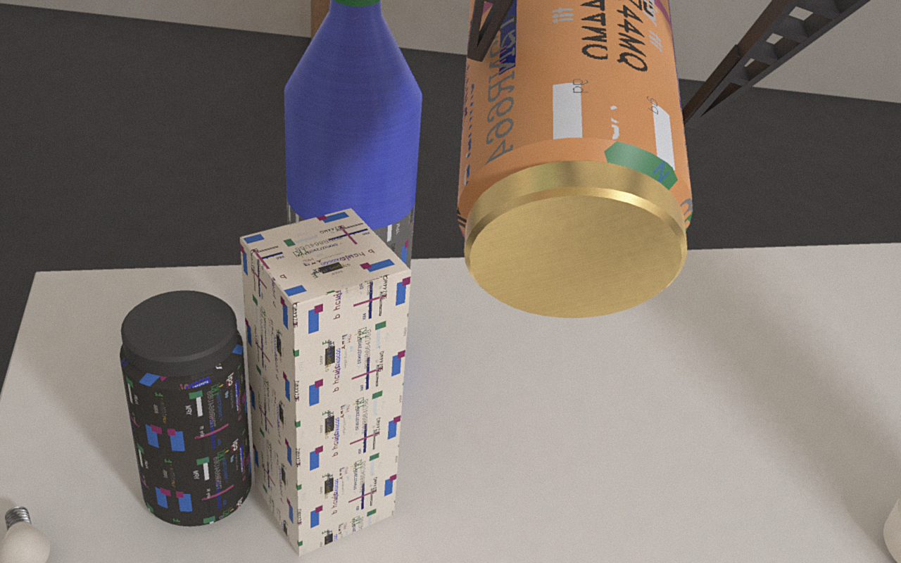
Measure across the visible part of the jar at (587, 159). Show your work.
Physical span ≈ 7.9 cm
Endpoints: (460, 159), (687, 159)
Span in the image = 687 - 460 = 227 px
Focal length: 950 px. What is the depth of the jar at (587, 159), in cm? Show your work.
Depth = focal length * physical span / span in the image = 950 * 7.9 / 227 = 33.1 cm
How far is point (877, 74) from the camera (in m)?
3.009
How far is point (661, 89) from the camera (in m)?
0.336
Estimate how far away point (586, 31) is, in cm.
33.7
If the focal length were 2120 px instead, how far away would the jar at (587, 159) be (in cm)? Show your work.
Depth = focal length * physical span / span in the image = 2120 * 7.9 / 227 = 73.8 cm
